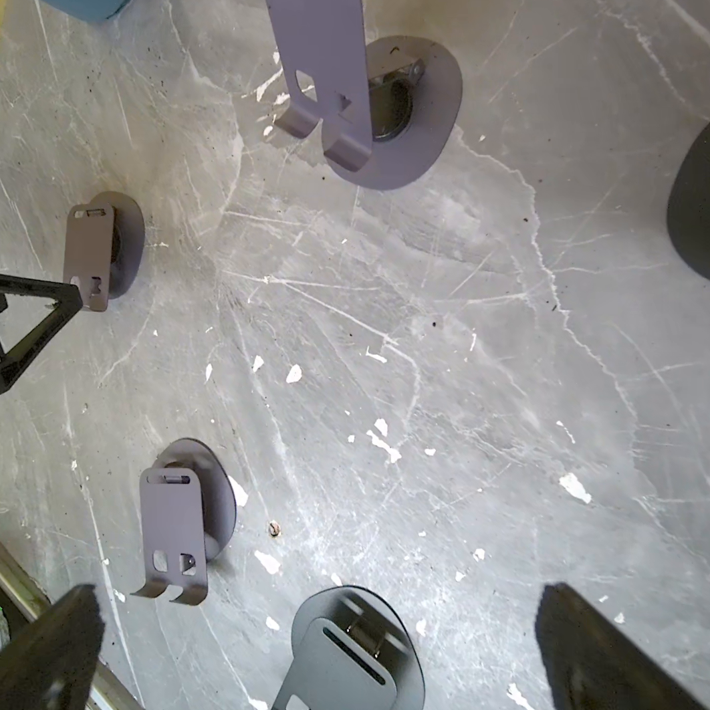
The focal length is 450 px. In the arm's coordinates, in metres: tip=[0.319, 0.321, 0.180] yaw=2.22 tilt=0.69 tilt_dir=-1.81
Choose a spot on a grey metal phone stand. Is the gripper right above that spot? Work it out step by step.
Grey metal phone stand: pixel (352, 692)
Where the gripper would land: (459, 471)
Error right in the picture ≈ -0.057 m
Error up in the picture ≈ -0.120 m
Picture right, in the arm's axes = (cos(yaw), sin(yaw)) = (cos(2.22), sin(2.22)) = (-0.605, 0.797)
Picture up, in the arm's axes = (-sin(yaw), cos(yaw)) = (-0.797, -0.605)
Move = error right × picture right + error up × picture up = -0.057 × (-0.605, 0.797) + (-0.120) × (-0.797, -0.605) = (0.130, 0.027) m
Target = tip + move = (0.319, 0.321) + (0.130, 0.027) = (0.449, 0.348) m
Distance to move = √(0.130² + 0.027²) = 0.133 m
Lined up (within 0.02 m)? 0.133 ≥ 0.02, so no
